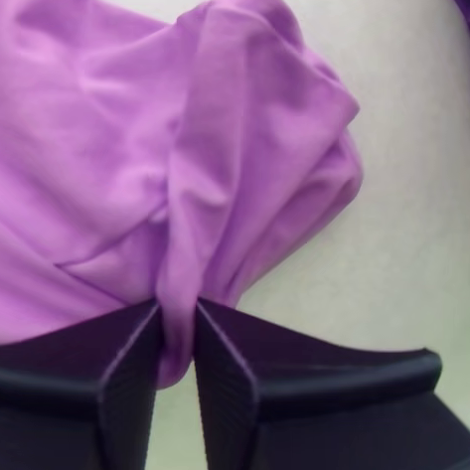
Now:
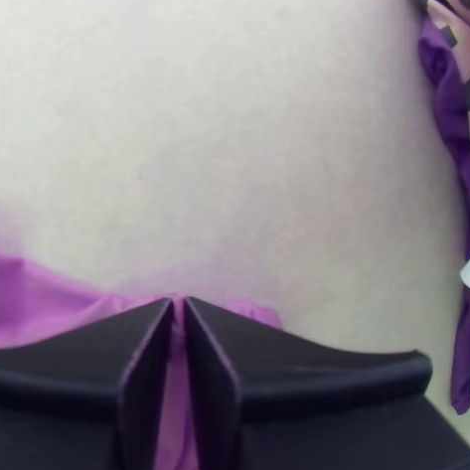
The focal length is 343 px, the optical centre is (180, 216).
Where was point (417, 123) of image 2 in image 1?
out of view
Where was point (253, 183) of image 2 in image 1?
out of view
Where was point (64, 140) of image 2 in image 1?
out of view
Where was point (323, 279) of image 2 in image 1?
[367, 59]
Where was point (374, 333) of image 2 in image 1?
[417, 139]
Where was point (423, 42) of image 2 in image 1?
out of view
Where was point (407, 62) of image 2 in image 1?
out of view
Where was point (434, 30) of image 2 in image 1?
out of view
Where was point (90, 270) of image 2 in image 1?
[158, 1]
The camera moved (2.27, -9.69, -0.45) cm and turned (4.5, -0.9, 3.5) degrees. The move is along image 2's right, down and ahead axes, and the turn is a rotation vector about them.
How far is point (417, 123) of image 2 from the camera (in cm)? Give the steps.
Same point in image 1: out of view, so can't triangulate
Depth ≈ 13.5 cm
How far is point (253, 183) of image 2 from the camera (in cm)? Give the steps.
Same point in image 1: out of view, so can't triangulate
Depth ≈ 13.0 cm
